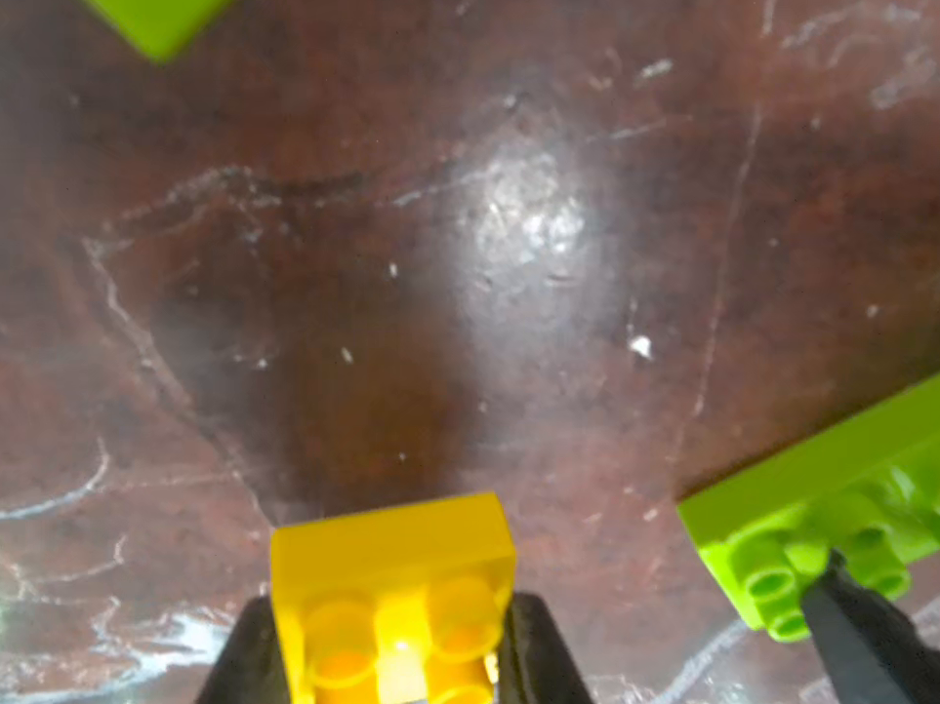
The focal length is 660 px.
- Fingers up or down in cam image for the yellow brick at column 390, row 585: up
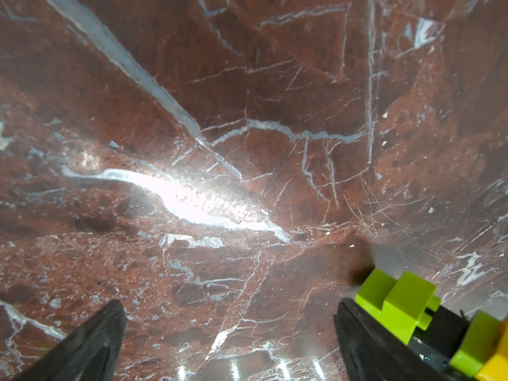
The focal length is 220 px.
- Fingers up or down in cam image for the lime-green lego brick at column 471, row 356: down
